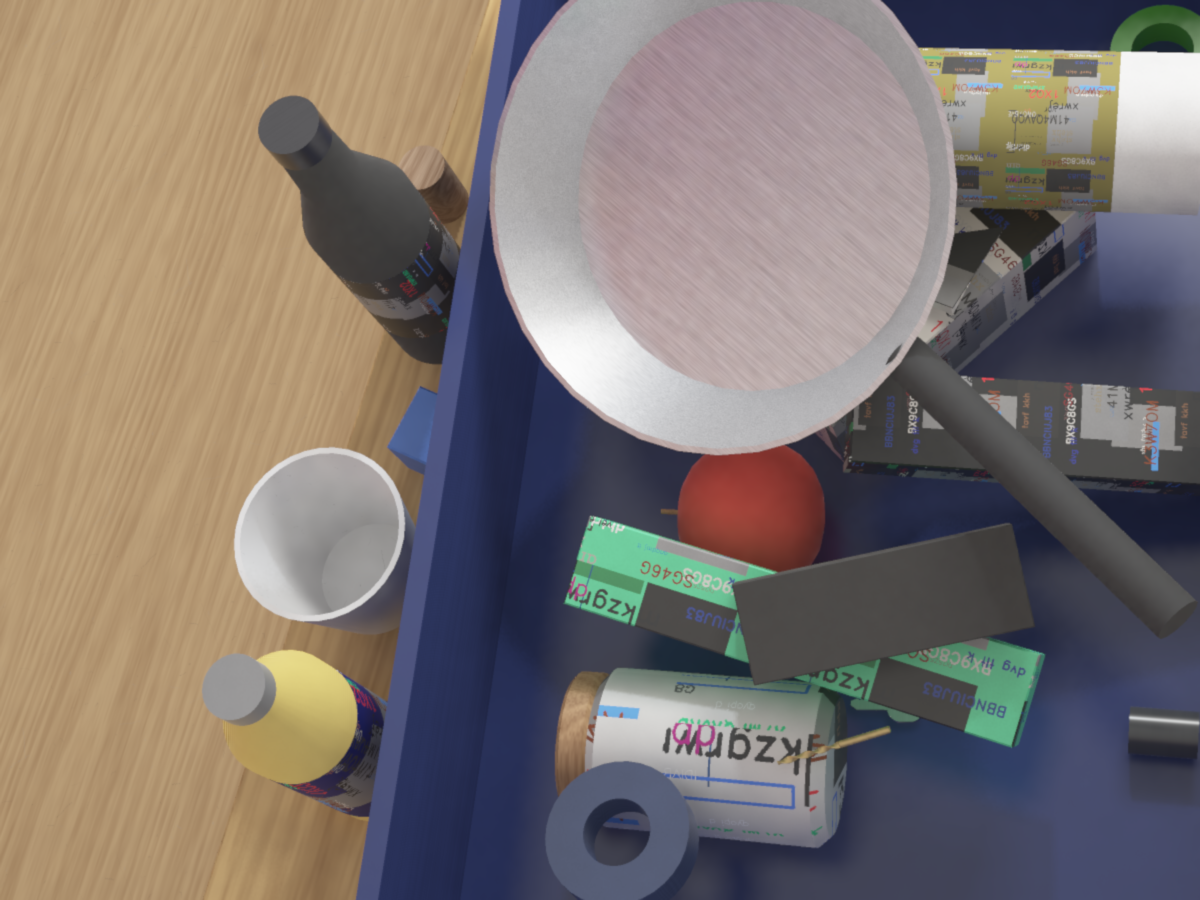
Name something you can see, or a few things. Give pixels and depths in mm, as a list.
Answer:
- bottle (368, 227): 1019 mm

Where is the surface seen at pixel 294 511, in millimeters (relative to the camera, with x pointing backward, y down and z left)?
(-1099, 32, 161)

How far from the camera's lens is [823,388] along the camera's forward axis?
979mm

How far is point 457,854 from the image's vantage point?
105.1 centimetres

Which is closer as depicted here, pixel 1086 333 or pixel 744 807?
pixel 744 807

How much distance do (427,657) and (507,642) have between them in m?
0.11

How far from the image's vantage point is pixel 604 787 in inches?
37.88

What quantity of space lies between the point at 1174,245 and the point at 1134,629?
205 millimetres

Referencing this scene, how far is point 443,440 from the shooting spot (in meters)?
1.01

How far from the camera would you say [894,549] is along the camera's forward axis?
3.055 feet

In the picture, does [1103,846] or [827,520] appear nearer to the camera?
[1103,846]

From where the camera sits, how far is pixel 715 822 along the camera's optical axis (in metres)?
0.98

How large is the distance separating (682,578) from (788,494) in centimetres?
7.3

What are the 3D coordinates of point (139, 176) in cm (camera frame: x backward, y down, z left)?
(-235.8, -30.9, 52.1)

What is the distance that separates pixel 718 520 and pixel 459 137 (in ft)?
1.06

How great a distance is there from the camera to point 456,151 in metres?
1.20

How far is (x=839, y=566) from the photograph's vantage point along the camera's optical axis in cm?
93.4

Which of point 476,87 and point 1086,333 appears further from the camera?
point 476,87
